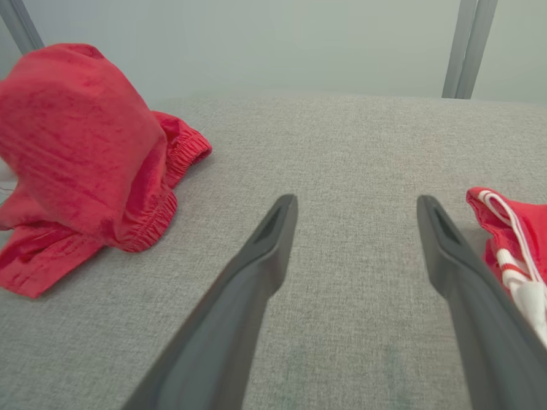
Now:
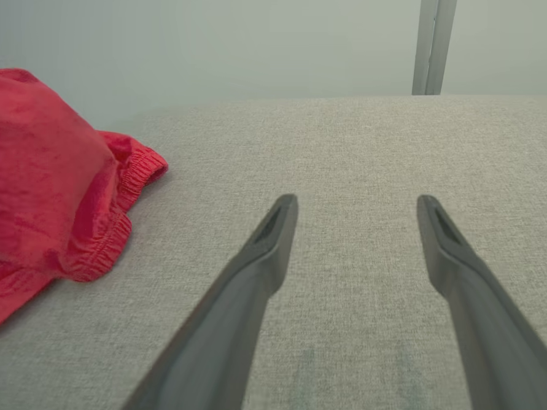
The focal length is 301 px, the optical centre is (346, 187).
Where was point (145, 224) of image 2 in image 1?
[189, 202]
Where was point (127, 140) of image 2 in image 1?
[176, 121]
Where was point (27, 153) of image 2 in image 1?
[94, 125]
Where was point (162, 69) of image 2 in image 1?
[199, 56]
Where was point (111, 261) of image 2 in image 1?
[158, 235]
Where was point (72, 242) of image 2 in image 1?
[125, 213]
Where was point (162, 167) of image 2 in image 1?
[207, 149]
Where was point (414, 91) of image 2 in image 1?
[445, 93]
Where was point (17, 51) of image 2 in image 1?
[63, 29]
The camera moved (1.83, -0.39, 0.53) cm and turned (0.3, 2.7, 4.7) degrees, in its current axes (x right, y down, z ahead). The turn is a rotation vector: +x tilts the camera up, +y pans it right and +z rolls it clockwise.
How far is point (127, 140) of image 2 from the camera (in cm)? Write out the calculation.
Same point in image 1: (176, 121)
Lens distortion: small
With the camera's turn undone = (176, 121) rotated by (-0.3, -2.7, -4.7) degrees = (152, 136)
Shift in x = 152 - 127 = 25 px
Pixels from centre = 152 - 346 = -194 px
Depth = (focal length × move right - pixels from centre × move ahead) / shift = (301 × 1.83 - (-194) × 0.53) / 25 = (550.83 - (-102.82)) / 25 = 653.65 / 25 = 26.1 cm
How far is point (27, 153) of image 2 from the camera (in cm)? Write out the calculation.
Same point in image 1: (94, 125)
Lens distortion: too large to triangulate
Estimated depth ≈ 15.3 cm
